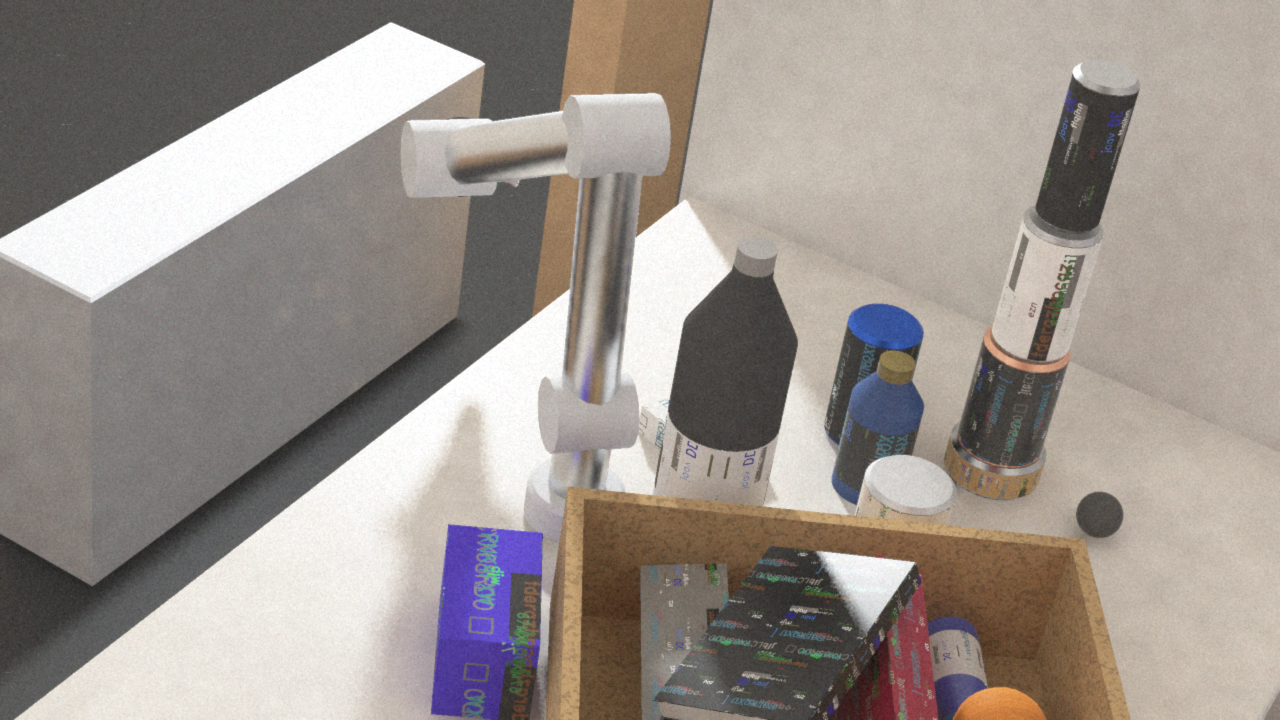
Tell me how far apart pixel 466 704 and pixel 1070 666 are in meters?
0.45

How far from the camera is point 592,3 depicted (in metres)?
2.89

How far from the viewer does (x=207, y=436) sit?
2.84 meters

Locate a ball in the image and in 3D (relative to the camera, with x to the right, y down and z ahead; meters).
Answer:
[1099, 514], at (0.389, 0.131, 1.911)

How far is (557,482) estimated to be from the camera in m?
1.82

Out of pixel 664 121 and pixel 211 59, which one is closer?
pixel 664 121

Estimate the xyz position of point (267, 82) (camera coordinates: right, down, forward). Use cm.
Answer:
(-62.7, -46.7, 380.4)

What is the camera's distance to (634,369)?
204.4cm

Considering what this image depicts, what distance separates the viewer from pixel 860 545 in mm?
1723

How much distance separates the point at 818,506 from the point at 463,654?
1.364 ft

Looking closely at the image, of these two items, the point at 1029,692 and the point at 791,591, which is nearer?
the point at 791,591

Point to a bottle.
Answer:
[878, 422]

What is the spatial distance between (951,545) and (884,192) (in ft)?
1.79

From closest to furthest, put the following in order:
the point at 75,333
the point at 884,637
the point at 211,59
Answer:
the point at 884,637 < the point at 75,333 < the point at 211,59

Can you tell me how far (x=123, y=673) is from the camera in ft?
5.41

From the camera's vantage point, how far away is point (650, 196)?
318.4 cm

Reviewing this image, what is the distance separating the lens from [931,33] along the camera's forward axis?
2072mm

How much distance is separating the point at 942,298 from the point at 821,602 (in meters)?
0.65

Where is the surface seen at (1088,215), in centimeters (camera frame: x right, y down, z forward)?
(35.8, -11.5, 180.5)
